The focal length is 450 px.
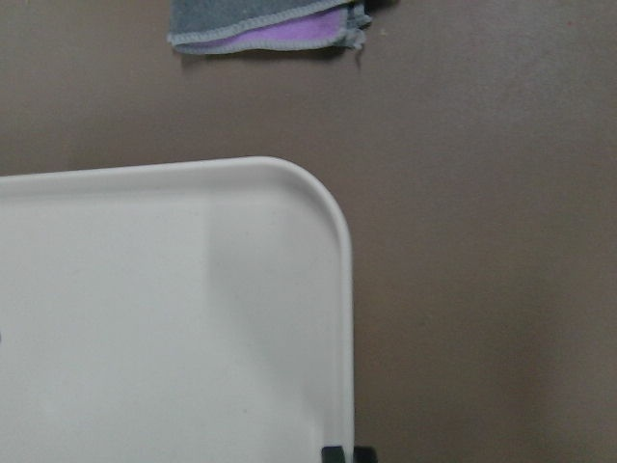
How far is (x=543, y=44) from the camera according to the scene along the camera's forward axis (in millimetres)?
216

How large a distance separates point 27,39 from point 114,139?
11.0 cm

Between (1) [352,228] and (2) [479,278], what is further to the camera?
(1) [352,228]

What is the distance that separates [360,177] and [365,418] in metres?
0.133

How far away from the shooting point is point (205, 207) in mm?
218

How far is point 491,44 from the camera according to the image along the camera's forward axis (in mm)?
224

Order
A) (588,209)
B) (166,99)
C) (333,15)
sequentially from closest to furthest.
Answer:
1. (588,209)
2. (333,15)
3. (166,99)

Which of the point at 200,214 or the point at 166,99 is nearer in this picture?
the point at 200,214

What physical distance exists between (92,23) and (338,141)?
0.642 ft

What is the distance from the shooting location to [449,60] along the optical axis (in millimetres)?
230

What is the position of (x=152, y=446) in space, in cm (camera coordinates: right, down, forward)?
(-7.1, 9.8, 20.1)

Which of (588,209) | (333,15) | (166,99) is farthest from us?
(166,99)

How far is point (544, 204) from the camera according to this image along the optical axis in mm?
218

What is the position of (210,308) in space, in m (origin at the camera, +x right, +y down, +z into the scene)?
(-0.045, 0.036, 0.204)

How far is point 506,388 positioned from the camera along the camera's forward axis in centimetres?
22.4

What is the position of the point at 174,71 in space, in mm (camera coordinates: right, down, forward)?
(-86, -101, 283)

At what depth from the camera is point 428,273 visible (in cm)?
23.5

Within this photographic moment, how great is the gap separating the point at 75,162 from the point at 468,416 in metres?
0.293

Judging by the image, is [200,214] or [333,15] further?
[333,15]

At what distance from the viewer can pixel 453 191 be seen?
0.758ft

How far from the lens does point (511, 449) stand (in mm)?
223

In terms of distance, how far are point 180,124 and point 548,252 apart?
0.222 metres

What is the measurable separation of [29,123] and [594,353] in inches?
14.99
